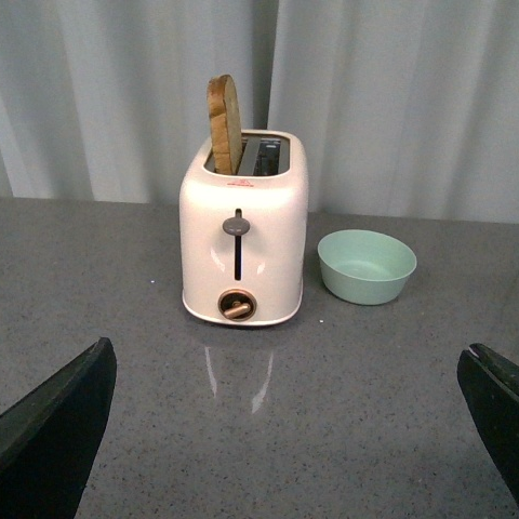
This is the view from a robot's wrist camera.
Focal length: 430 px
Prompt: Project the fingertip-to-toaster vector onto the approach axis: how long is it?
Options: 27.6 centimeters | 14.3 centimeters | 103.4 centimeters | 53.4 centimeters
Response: 27.6 centimeters

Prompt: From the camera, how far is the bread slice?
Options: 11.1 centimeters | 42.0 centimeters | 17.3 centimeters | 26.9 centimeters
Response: 42.0 centimeters

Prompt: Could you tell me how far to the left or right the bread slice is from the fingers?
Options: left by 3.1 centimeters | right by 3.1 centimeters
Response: left by 3.1 centimeters

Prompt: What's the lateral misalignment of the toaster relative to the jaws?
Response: Left by 0.9 centimeters

